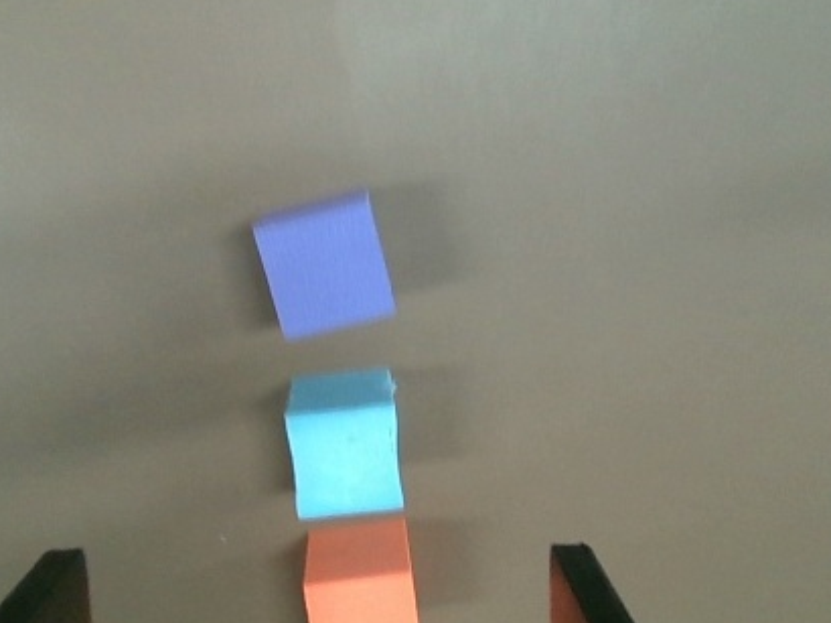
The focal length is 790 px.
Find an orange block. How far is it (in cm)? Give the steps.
Position in the image: (359, 593)
Edges: (307, 603), (414, 589)
Apparent size = √((414 − 307)² + (603 − 589)²) = 108 px
True size ≈ 6.2 cm
Distance = focal length × true size / apparent size = 790 × 6.2 / 108 = 45.4 cm
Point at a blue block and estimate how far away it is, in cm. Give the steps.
Position in the image: (341, 421)
Edges: (337, 375), (349, 514)
Apparent size = √((349 − 337)² + (514 − 375)²) = 140 px
True size ≈ 8.1 cm
Distance = focal length × true size / apparent size = 790 × 8.1 / 140 = 45.7 cm
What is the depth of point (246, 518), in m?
0.50
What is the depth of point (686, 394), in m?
0.48
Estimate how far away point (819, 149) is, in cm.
44.8
